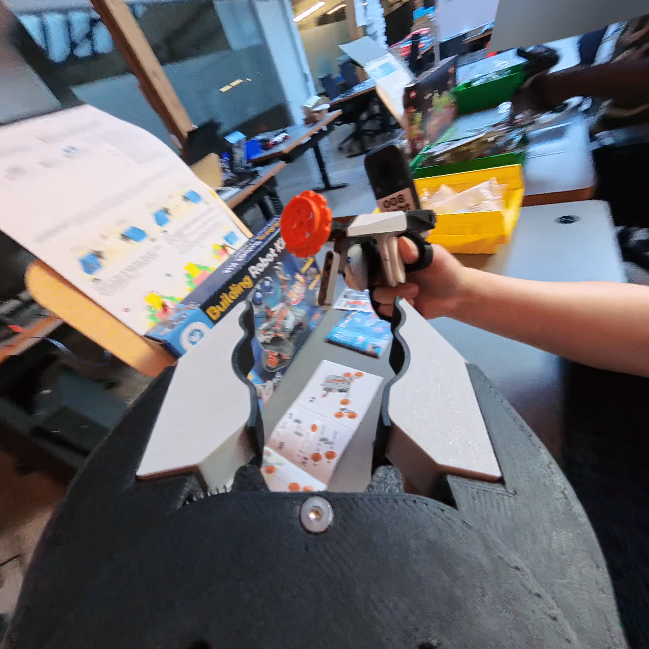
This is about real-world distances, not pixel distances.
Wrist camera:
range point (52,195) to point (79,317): 6.9 inches
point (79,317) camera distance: 14.7 inches
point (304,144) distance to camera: 102.7 inches
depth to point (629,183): 32.2 inches
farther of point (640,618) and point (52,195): point (52,195)
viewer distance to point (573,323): 11.5 inches
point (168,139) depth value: 141.9 inches
